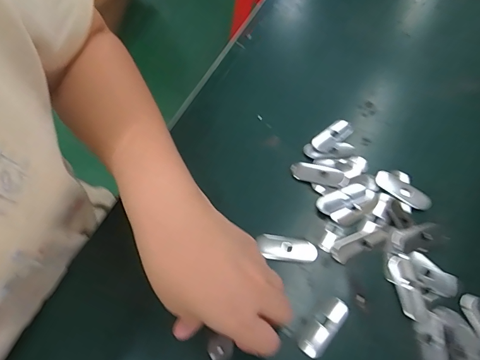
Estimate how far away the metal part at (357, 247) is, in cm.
32.2
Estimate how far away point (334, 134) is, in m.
0.37
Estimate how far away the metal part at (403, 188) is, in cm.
34.7
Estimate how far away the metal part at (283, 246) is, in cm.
32.1
